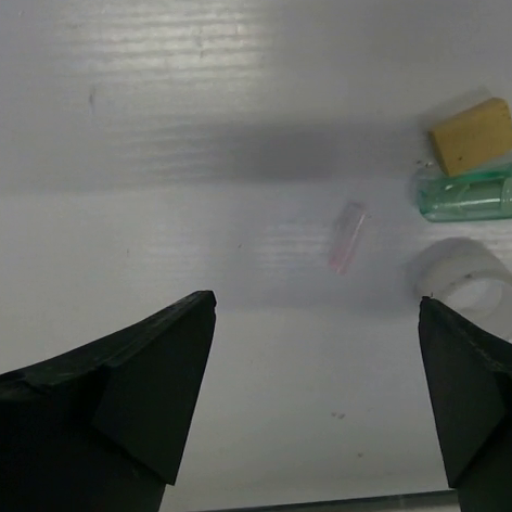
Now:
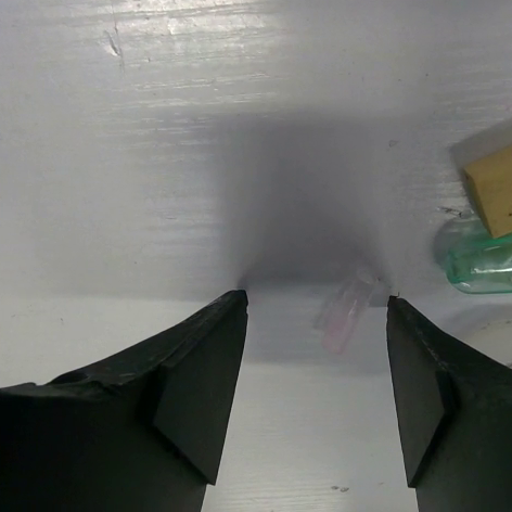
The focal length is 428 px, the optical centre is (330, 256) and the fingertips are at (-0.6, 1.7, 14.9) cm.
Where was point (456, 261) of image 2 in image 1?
[424, 199]
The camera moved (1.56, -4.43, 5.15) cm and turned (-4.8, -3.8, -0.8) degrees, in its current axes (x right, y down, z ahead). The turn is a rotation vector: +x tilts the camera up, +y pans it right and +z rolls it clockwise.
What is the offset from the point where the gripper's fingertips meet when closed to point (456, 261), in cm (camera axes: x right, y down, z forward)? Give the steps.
In image 1: (424, 199)
Lens distortion: small
Corrected for the turn = (424, 199) rotated by (4.8, 3.8, 0.8) degrees = (457, 162)
Disparity in y = 162 - 261 = -99 px
Pixels from centre = 162 - 256 = -94 px
Depth = (focal length · move down - pixels from centre · move ahead) / disparity = (428 · (-4.43) - (-94) · 5.15) / (-99) = (-1896.04 - (-484.1)) / (-99) = -1411.94 / (-99) = 14.3 cm
Right of the camera = (x - centre x) · depth / focal length = (456 - 330) · 14.3 / 428 = 4.2 cm
Down from the camera = (y - centre y) · depth / focal length = (261 - 256) · 14.3 / 428 = 0.2 cm
From the fingertips = (right, down, depth) - fingertips = (4.2, 0.2, 14.3) - (-0.6, 1.7, 14.9) = (4.8, -1.5, -0.6) cm
Between the fingers? maybe
